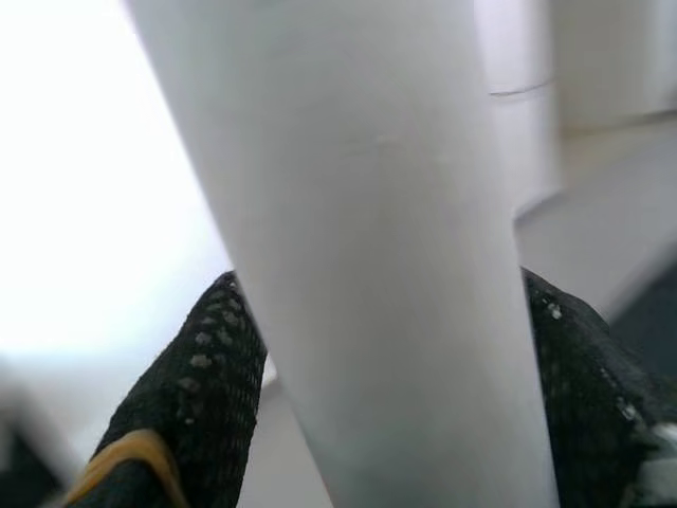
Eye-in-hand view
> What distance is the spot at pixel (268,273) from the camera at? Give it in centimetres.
6.2
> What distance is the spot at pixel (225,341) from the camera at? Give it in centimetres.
6.4
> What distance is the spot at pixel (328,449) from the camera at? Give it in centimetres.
6.1
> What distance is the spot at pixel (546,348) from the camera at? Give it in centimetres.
6.4
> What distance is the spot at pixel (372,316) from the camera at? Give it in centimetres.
5.5
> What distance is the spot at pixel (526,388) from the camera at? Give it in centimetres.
6.2
